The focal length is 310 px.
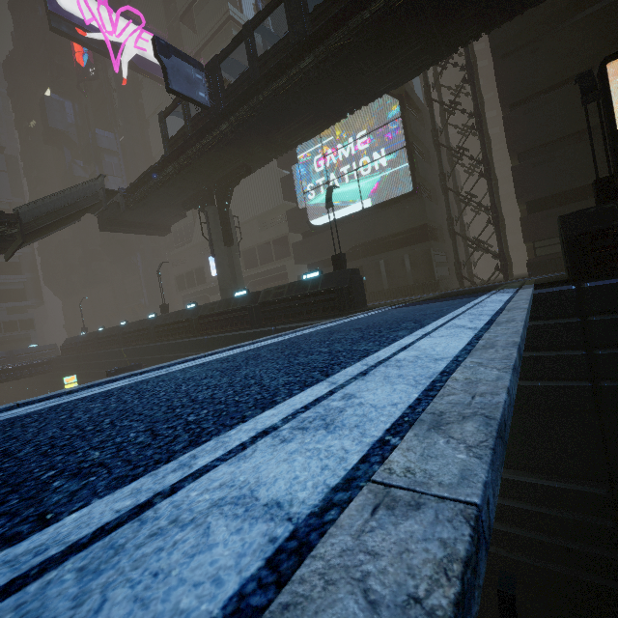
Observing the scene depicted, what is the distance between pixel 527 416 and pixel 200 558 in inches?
478

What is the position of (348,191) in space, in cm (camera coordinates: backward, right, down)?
(-2405, 304, -913)

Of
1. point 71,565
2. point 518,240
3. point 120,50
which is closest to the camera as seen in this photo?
point 71,565

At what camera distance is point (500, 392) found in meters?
1.33

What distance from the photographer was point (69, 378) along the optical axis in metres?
33.5

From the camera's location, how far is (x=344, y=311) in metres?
14.0

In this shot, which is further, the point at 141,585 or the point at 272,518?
the point at 272,518

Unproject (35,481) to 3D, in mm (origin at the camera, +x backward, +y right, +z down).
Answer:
(-1313, -1164, 733)

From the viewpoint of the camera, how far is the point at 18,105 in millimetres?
73875

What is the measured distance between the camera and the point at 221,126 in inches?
695

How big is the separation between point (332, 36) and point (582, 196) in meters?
15.9

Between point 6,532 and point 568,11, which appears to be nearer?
point 6,532

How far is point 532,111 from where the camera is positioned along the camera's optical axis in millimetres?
17203

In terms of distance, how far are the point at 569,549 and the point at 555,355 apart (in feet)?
20.0

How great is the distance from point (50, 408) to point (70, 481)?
7.47 ft

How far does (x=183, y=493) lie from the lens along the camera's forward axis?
3.29 ft

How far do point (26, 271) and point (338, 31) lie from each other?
3524 inches

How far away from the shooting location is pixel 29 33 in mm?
65688

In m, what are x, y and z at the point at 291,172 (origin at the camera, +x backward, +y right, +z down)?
(-28.97, -1.67, -12.81)

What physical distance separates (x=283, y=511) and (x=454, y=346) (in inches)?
88.8

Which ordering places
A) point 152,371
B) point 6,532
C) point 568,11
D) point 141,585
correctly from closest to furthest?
point 141,585 < point 6,532 < point 152,371 < point 568,11

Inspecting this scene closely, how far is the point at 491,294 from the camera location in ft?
27.0

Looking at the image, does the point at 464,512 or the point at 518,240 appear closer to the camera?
the point at 464,512
